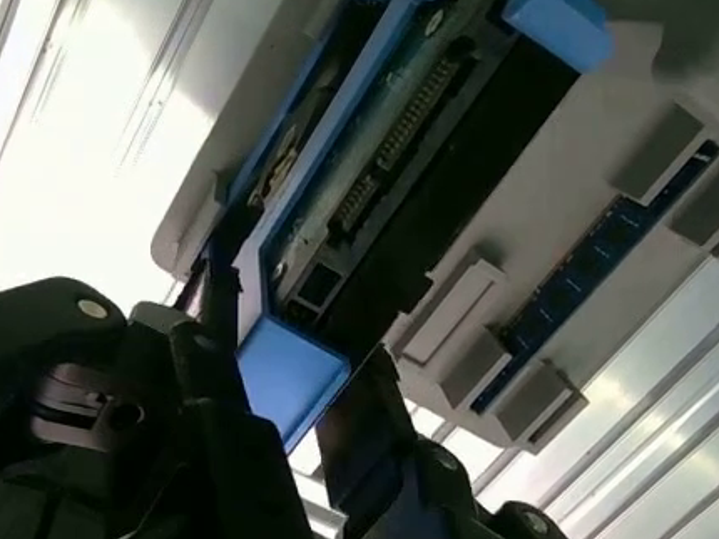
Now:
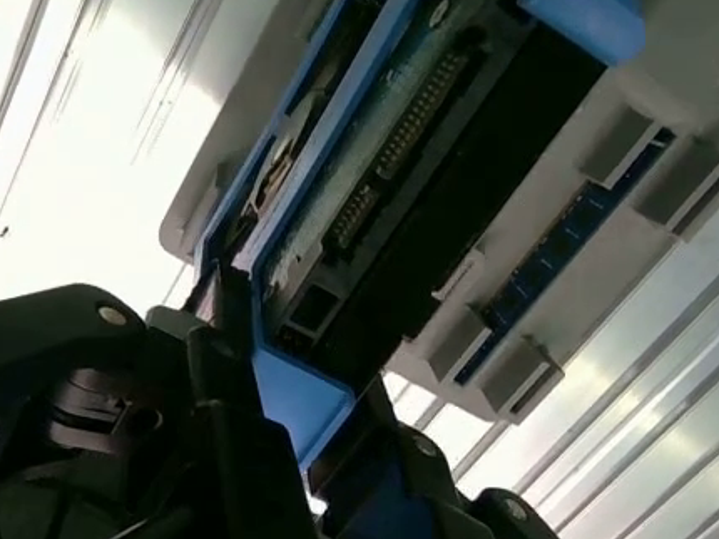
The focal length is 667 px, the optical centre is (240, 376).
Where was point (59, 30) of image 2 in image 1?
[37, 23]
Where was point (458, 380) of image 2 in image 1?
[475, 408]
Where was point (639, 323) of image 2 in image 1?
[665, 344]
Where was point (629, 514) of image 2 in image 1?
out of view
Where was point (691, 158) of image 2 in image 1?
out of view
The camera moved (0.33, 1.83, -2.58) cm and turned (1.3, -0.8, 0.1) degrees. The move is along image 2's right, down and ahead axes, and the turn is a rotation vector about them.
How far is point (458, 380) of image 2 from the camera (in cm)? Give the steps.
Same point in image 1: (475, 408)
Lens distortion: small
With the camera's turn undone = (475, 408) rotated by (-1.3, 0.8, -0.1) degrees = (486, 423)
Parallax in y = 423 - 380 = 43 px
Pixels from centre = 423 - 376 = 47 px
Depth = (focal length * move down - pixels from centre * move ahead) / parallax = (667 * 1.83 - 47 * (-2.58)) / 43 = (1220.61 - (-121.26)) / 43 = 1341.87 / 43 = 31.2 cm
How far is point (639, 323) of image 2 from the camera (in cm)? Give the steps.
Same point in image 1: (665, 344)
Lens distortion: small
With the camera's turn undone = (665, 344) rotated by (-1.3, 0.8, -0.1) degrees = (678, 358)
Parallax in x = 678 - 639 = 39 px
Pixels from centre = 678 - 240 = 438 px
Depth = (focal length * move right - pixels from centre * move ahead) / parallax = (667 * 0.33 - 438 * (-2.58)) / 39 = (220.11 - (-1130.04)) / 39 = 1350.15 / 39 = 34.6 cm
